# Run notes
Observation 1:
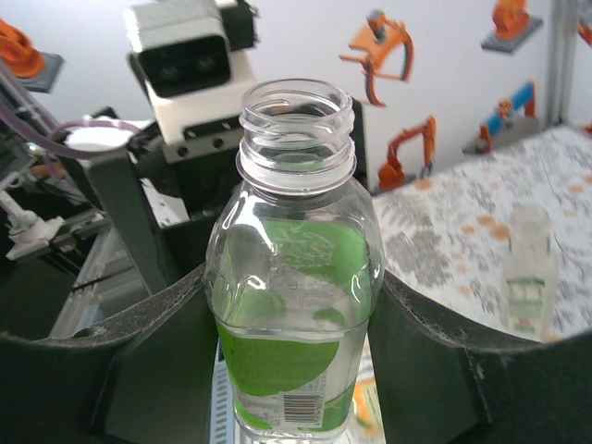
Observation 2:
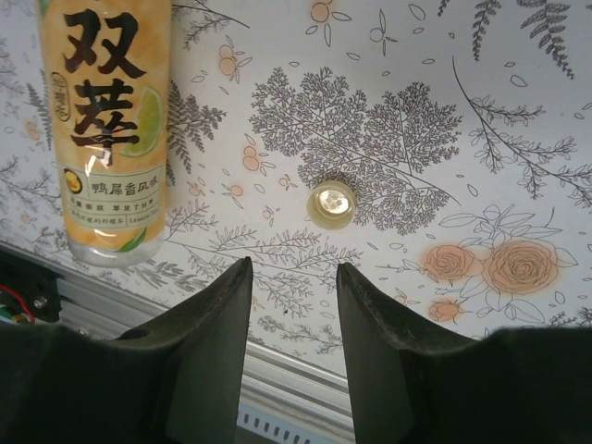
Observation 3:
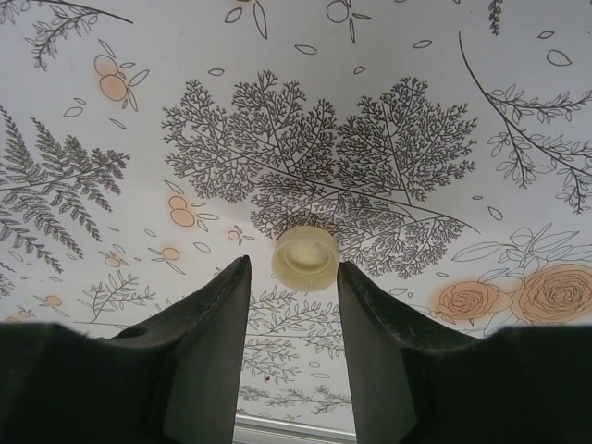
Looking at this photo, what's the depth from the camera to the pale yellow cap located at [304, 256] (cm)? 16.2 centimetres
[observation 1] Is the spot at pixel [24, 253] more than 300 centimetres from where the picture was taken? no
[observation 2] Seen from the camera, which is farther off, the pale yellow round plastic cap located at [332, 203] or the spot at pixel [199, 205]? the spot at pixel [199, 205]
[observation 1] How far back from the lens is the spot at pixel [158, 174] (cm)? 20.8 centimetres
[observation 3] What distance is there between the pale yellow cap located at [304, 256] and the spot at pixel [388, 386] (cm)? 9.8 centimetres
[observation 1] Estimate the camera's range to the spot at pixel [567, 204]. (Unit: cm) 63.6 centimetres
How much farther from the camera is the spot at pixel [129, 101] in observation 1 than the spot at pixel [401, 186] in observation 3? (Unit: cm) 56.2 centimetres
